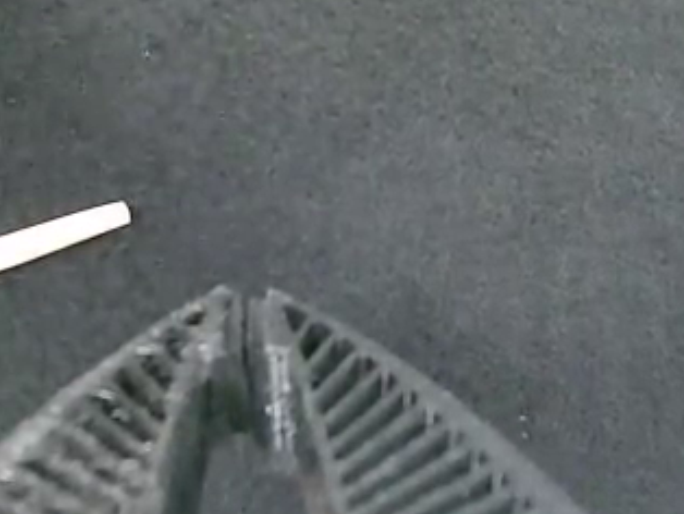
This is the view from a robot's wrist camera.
Find the distance between the spot at (x=582, y=105) and the camera.
A. 452 mm B. 942 mm C. 216 mm
-> C
Find the distance between the spot at (x=140, y=33) and the camera.
A. 315 mm B. 198 mm C. 804 mm D. 504 mm
-> B
Find the distance between the spot at (x=541, y=325) and the camera.
A. 195 mm B. 134 mm
-> A
Find the distance between the spot at (x=584, y=308) and the camera.
A. 302 mm B. 199 mm
-> B
Find the distance between the spot at (x=362, y=112) and the camera.
A. 203 mm B. 125 mm
-> A
Find the distance between the spot at (x=591, y=153) and the camera.
A. 433 mm B. 212 mm
-> B
Roughly how far is the spot at (x=362, y=112) from the spot at (x=316, y=120) in the actual scene (mm)? No need to be exact.
-> 10 mm
distance from camera to the spot at (x=316, y=120)?
A. 370 mm B. 684 mm C. 200 mm
-> C
